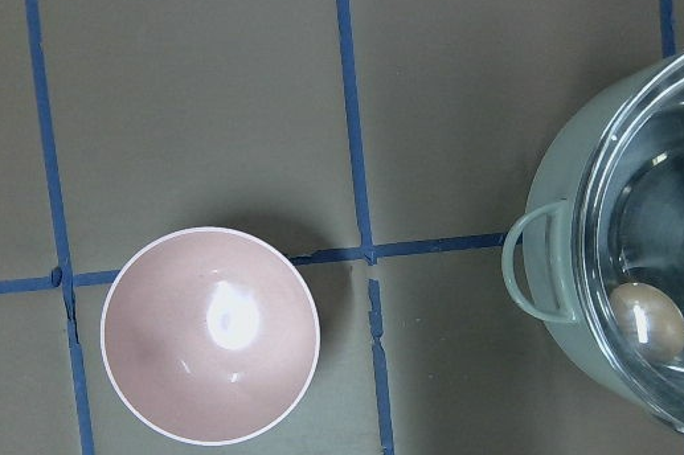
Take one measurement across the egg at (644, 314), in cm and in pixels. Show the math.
Physical size ≈ 5.8 cm
Edge pixels: (616, 287), (681, 351)
Apparent size = √((681 − 616)² + (351 − 287)²) = 91 px
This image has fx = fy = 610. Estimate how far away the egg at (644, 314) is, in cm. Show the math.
Depth = focal length × physical size / apparent size = 610 × 5.8 / 91 = 38.9 cm
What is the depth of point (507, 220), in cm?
47.3
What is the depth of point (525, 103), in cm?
46.8
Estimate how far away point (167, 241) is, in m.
0.41
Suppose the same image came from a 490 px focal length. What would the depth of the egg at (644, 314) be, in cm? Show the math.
Depth = focal length × physical size / apparent size = 490 × 5.8 / 91 = 31.2 cm
